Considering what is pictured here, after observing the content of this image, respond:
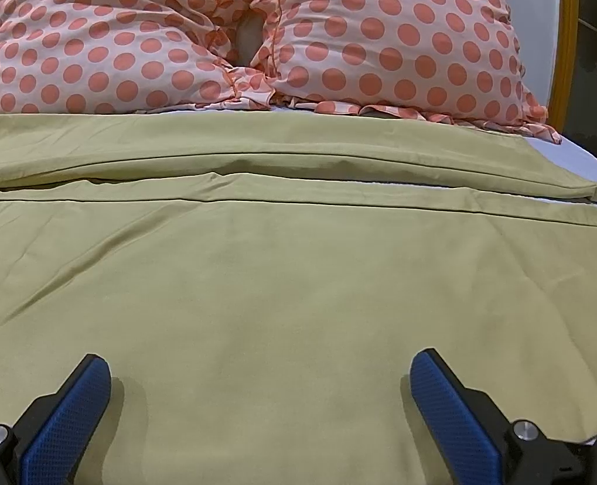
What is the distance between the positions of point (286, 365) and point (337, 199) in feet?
0.404

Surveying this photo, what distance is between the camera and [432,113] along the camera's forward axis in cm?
42.2

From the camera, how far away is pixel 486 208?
0.723ft

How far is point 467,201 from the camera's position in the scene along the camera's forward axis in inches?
8.87

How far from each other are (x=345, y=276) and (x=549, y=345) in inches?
3.88

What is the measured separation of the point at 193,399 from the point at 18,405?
65mm

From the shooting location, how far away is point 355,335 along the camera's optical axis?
0.426ft

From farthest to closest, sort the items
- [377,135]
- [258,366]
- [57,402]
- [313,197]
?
[377,135] → [313,197] → [258,366] → [57,402]

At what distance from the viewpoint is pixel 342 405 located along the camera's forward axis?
0.105 metres

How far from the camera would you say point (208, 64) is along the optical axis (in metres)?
0.437

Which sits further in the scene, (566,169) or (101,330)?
(566,169)

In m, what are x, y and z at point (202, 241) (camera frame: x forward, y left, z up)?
(0.175, 0.048, 0.001)

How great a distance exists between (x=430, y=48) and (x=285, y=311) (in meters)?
0.395

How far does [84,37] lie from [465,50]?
19.85 inches

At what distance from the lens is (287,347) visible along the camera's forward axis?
0.124 meters

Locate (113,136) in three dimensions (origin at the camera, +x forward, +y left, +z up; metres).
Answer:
(0.319, 0.183, 0.109)

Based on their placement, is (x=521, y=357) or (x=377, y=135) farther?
(x=377, y=135)

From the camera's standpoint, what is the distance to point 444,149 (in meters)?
0.308

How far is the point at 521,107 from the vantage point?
0.439m

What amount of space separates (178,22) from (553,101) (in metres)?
0.794

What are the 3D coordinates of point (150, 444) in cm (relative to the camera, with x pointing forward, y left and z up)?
(8.8, 4.2, -6.0)

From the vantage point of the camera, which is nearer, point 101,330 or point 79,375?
point 79,375

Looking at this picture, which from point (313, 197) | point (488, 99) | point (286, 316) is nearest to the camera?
point (286, 316)
